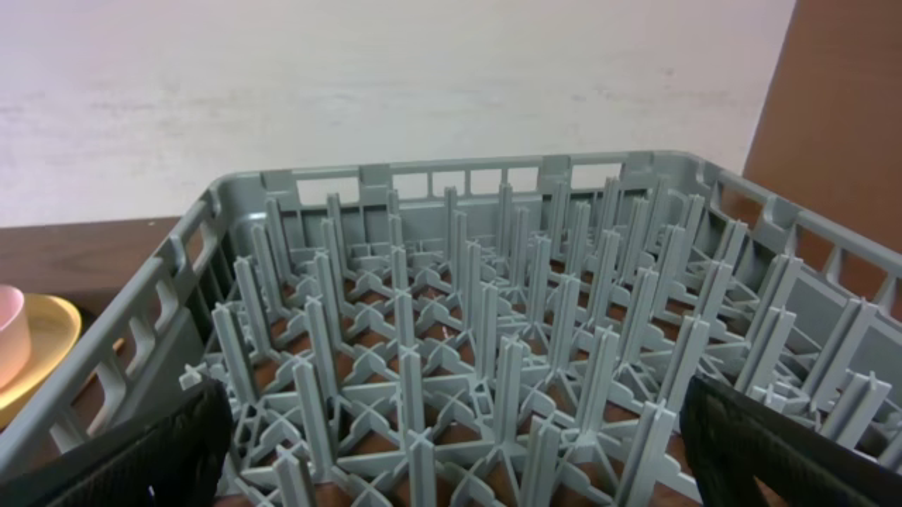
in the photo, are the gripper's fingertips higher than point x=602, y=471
Yes.
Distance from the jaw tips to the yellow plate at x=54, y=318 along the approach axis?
Estimated 249 mm.
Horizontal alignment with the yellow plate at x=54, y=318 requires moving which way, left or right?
Left, judging by the image.
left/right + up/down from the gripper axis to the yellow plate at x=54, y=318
It's 332 mm left and 139 mm down.
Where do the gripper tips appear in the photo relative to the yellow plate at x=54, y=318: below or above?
The gripper tips appear below the yellow plate at x=54, y=318 in the photo.
